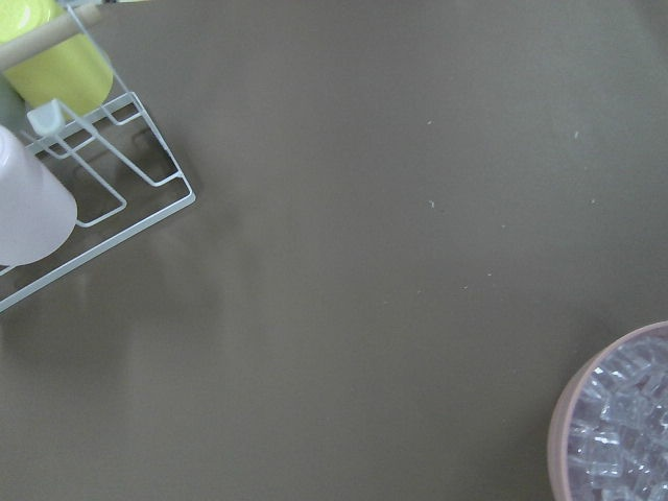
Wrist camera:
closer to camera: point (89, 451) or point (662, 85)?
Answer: point (89, 451)
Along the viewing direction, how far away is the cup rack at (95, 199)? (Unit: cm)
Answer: 45.7
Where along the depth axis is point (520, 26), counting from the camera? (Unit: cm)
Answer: 51.8
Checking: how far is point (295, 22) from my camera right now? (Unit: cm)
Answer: 51.7
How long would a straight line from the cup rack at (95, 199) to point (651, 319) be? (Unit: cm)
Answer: 52.1
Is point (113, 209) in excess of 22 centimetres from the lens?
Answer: yes
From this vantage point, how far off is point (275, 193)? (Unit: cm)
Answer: 46.3
